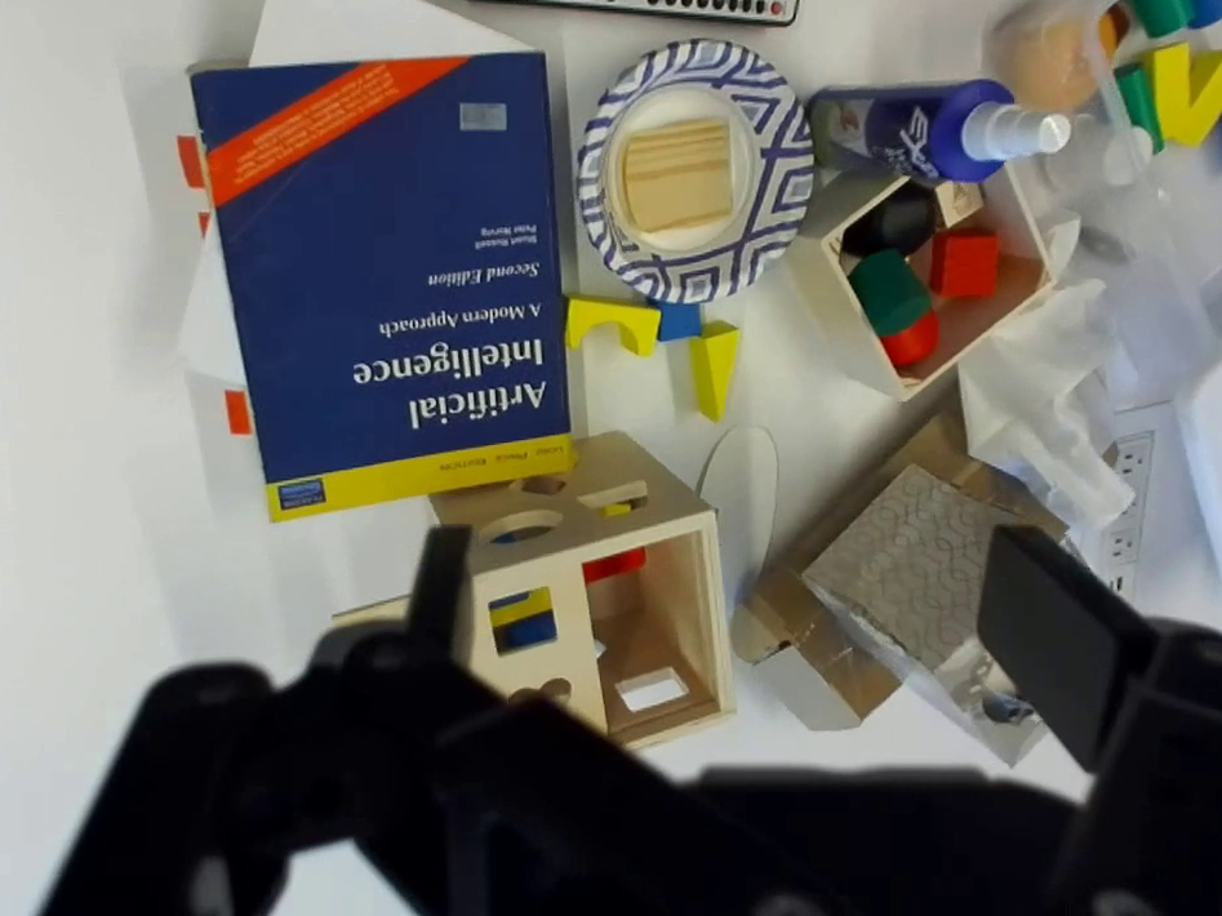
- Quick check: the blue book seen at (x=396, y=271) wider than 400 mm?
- no
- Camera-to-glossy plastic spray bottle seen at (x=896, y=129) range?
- roughly 518 mm
